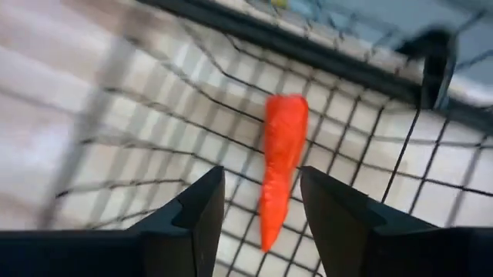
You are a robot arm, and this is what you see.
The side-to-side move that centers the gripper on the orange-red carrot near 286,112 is 25mm to the right.
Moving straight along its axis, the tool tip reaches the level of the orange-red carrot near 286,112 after 113mm.
